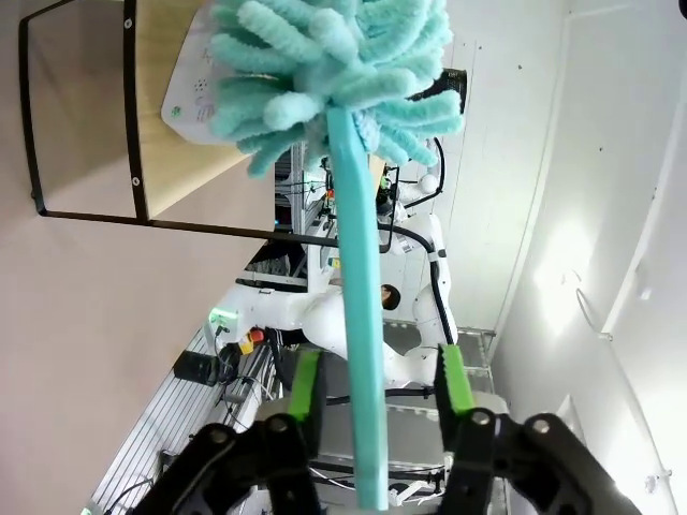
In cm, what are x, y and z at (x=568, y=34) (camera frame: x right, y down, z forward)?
(190.7, -195.3, 251.6)

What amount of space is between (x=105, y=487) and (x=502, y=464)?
2.780 ft

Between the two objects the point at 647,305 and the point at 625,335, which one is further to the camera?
the point at 625,335

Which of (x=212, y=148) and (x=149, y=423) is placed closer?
(x=212, y=148)

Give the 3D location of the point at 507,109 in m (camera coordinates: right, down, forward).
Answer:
(1.444, -1.368, 3.068)

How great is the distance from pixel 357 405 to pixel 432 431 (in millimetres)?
3506

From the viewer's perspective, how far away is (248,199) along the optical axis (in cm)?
94.2

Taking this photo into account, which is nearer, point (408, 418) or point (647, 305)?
point (647, 305)

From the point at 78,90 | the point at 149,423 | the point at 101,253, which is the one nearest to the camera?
the point at 78,90

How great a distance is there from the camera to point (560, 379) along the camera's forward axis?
251.1 centimetres

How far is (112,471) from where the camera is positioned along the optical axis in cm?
63.3

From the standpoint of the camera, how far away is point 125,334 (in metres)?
0.503

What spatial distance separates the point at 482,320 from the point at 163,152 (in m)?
4.351

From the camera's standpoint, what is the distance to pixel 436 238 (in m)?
1.111

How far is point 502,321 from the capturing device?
411.3 cm

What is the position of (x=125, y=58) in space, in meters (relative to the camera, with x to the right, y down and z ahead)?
(-0.167, -0.156, 0.234)

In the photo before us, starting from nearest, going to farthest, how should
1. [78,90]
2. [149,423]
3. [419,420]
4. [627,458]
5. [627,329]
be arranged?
[78,90]
[149,423]
[627,458]
[627,329]
[419,420]

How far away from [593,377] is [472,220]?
6.487ft

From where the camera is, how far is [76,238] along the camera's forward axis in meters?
0.386

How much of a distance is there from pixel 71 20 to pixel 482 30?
3.380 metres

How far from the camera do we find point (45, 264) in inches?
13.30

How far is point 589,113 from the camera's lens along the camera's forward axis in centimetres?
232.6

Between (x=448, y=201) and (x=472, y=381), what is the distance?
6.163 ft
